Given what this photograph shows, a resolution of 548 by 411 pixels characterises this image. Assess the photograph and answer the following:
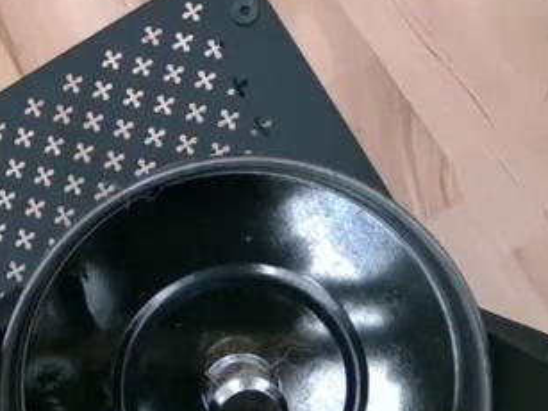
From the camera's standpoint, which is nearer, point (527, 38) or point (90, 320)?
point (90, 320)

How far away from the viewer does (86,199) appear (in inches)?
7.38

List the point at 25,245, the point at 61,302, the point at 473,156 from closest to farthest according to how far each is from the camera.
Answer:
the point at 61,302
the point at 25,245
the point at 473,156

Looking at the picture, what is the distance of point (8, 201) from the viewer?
0.187 metres

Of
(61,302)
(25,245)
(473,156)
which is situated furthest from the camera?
(473,156)

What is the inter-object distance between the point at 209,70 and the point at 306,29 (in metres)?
0.162

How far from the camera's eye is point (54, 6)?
34.6 cm

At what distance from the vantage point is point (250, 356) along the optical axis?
0.083 metres

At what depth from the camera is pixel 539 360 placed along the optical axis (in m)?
0.083

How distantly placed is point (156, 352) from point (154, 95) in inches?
4.99

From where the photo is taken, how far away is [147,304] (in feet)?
0.272

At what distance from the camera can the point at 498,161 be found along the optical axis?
1.078 ft

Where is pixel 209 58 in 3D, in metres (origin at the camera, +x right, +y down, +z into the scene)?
(-0.022, -0.049, 0.195)

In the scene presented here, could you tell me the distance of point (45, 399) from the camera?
7.7 centimetres

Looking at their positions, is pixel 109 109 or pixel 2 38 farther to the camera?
pixel 2 38

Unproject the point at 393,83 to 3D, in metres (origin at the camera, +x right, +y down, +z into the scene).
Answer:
(0.064, -0.067, 0.336)

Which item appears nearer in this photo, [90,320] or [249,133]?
[90,320]

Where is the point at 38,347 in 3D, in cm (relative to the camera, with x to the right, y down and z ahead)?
(-3.3, 2.0, 7.7)

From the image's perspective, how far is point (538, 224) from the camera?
32.3cm

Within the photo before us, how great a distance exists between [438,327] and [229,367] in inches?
1.26

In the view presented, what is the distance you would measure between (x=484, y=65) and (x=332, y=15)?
8.7 centimetres

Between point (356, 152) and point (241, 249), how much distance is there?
0.112 metres

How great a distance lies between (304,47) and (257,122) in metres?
0.163
